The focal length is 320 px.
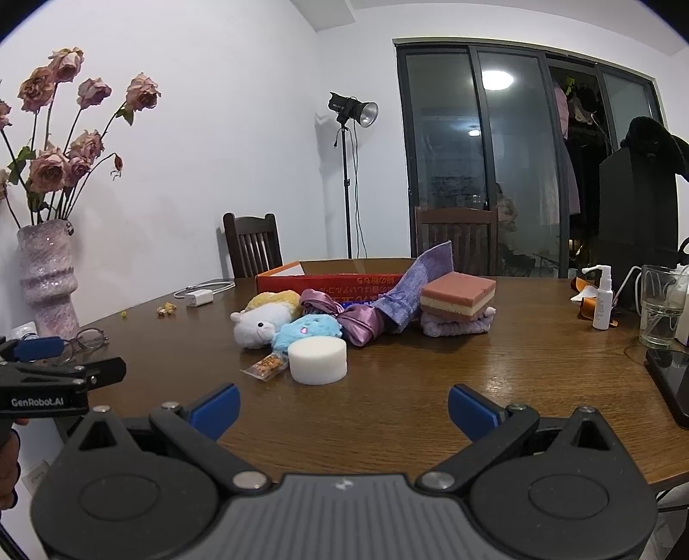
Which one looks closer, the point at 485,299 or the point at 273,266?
the point at 485,299

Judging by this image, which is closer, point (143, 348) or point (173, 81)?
point (143, 348)

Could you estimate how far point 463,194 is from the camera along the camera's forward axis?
204.6 cm

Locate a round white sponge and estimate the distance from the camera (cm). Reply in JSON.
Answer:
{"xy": [317, 359], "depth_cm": 29.8}

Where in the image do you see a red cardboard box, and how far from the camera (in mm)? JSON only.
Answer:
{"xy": [327, 281], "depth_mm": 510}

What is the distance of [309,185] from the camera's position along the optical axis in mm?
1920

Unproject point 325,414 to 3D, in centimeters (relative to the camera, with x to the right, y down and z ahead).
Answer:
(-1.7, 8.4, 25.3)

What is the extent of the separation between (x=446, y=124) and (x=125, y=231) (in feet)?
6.952

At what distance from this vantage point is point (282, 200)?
1.582 m

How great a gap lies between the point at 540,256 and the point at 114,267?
2.440 m

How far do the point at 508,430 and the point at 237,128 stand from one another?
1.413m

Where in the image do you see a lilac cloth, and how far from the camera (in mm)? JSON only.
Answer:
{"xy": [417, 280], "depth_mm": 402}

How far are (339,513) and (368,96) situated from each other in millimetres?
2413

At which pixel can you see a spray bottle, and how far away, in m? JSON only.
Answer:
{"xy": [603, 297], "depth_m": 0.358}

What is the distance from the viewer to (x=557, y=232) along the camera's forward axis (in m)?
1.904

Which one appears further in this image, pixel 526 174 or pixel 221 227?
pixel 526 174

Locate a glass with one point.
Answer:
[660, 305]

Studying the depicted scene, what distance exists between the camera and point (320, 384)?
0.303 metres

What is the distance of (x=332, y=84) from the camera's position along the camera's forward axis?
1.902 metres

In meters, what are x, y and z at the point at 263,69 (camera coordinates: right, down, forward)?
(-0.416, -1.222, 1.241)

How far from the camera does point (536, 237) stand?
6.483 feet

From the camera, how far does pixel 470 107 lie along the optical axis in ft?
6.028

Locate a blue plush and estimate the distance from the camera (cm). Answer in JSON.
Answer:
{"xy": [308, 329], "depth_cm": 35.9}
